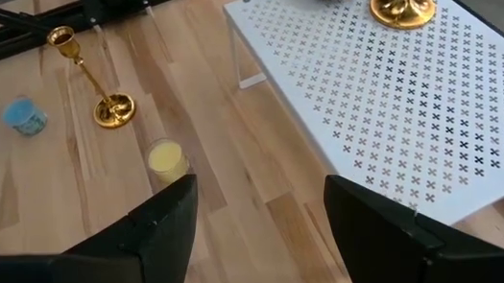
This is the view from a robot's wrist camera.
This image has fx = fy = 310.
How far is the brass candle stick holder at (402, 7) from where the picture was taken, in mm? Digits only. 333
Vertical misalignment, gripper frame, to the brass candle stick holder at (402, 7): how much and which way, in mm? 67 up
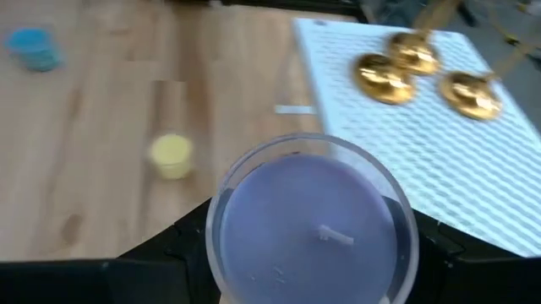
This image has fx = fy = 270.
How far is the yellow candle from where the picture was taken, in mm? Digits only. 318
